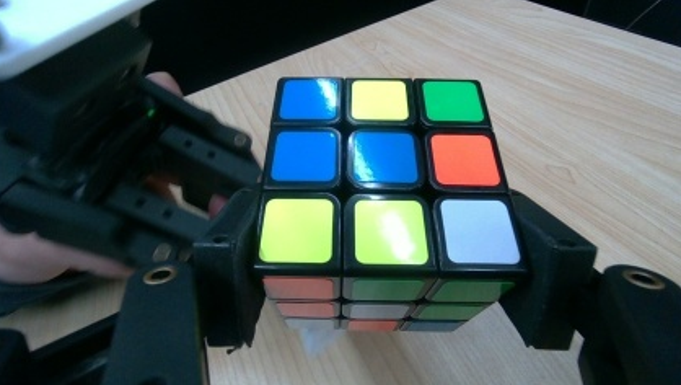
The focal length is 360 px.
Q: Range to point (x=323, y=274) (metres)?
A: approximately 0.063 m
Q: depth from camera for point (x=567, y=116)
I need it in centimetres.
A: approximately 27.2 cm
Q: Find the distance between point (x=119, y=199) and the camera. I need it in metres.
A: approximately 0.121 m
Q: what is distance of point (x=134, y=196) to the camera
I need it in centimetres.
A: approximately 12.3 cm
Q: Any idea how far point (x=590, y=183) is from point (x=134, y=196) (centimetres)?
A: approximately 25.5 cm
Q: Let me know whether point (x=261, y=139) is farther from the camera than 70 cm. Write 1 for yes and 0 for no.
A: 0
